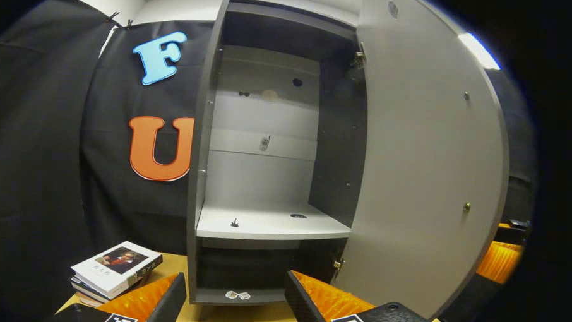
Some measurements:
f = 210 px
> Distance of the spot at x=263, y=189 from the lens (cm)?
62.4 centimeters.
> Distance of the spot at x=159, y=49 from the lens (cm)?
66.7 centimeters.
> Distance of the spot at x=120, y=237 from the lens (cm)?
60.3 centimeters.
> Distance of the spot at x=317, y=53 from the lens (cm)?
60.2 centimeters.
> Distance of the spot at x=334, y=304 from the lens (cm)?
8.8 centimeters.
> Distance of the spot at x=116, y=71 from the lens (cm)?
59.2 centimeters.
